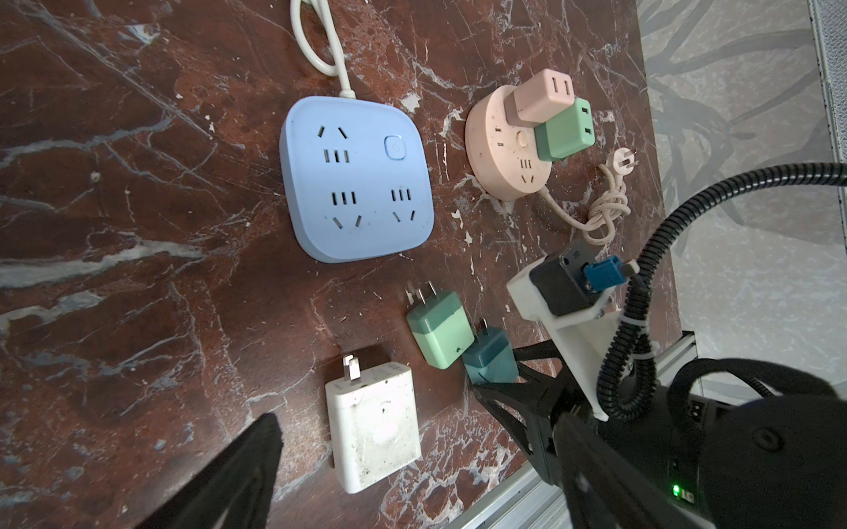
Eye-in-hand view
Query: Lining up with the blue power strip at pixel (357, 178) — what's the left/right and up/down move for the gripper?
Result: 3.9 cm left, 4.7 cm up
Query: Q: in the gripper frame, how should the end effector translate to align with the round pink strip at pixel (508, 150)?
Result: 8.6 cm right, 5.1 cm up
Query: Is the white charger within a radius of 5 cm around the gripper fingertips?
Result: no
